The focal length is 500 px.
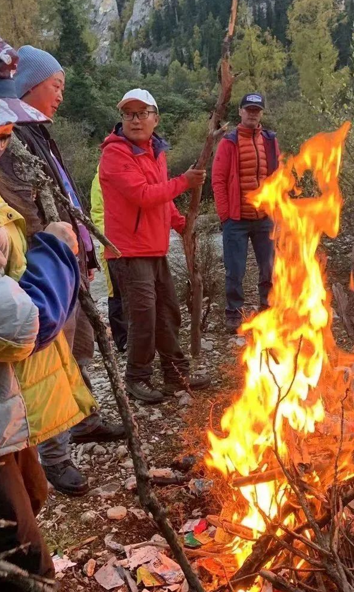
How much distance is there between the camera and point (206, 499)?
109 inches

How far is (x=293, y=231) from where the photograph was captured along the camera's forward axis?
10.5 feet

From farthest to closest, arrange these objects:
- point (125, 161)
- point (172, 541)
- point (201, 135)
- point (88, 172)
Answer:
point (201, 135), point (88, 172), point (125, 161), point (172, 541)

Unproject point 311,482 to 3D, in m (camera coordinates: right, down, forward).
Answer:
(0.56, 0.78, 2.15)

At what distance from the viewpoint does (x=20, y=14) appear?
25491 millimetres

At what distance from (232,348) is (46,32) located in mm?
28801

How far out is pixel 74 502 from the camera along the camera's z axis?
2.96 m

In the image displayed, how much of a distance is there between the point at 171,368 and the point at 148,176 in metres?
1.57

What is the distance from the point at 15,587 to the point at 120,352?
364 centimetres

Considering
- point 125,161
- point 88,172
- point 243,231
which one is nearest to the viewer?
point 125,161

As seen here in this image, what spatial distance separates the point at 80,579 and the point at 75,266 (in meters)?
1.65

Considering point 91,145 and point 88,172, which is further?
point 91,145

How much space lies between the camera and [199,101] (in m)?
28.9

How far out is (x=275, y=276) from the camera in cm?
322

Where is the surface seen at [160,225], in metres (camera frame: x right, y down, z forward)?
(-0.13, -0.54, 3.80)

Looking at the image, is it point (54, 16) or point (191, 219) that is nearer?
point (191, 219)

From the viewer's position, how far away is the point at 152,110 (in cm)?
363

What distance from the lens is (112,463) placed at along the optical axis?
11.0 feet

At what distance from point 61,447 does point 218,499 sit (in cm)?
96

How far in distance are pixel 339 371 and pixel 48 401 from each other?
1884 mm

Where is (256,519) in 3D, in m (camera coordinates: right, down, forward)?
(0.35, 0.97, 2.25)

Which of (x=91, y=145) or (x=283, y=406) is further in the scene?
(x=91, y=145)

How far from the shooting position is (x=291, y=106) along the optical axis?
18367 mm
